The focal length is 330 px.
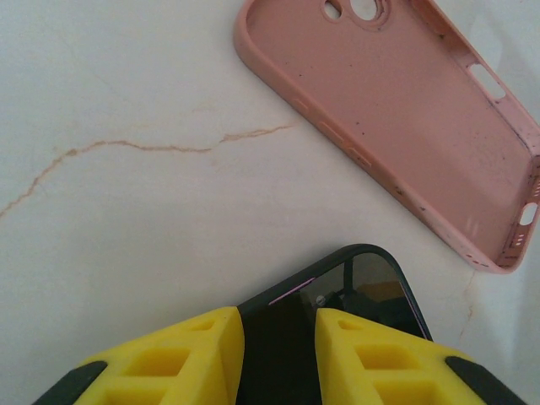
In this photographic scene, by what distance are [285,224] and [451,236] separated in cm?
6.8

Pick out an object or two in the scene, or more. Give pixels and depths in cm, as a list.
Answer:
- pink case (405,126): 13.3 cm
- worktop (127,212): 9.5 cm

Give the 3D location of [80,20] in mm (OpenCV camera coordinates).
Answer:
(-56, -53, 96)

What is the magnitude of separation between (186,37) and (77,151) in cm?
5.0

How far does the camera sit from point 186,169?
0.336 feet

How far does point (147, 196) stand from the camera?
0.097 meters

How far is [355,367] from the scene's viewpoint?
0.061 metres

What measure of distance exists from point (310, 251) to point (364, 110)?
0.058m

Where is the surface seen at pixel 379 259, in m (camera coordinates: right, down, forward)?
(0.037, 0.019, 0.112)

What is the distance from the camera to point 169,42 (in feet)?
0.344

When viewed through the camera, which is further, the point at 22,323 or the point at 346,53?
the point at 346,53

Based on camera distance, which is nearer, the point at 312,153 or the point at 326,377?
the point at 326,377

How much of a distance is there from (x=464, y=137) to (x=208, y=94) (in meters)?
0.112

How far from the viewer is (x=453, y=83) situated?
0.479 ft

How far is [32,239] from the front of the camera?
8.6cm

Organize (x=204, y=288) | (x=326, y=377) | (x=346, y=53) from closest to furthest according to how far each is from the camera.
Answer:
(x=326, y=377) → (x=204, y=288) → (x=346, y=53)

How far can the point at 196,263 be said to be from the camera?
0.329ft

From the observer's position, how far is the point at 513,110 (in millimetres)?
152
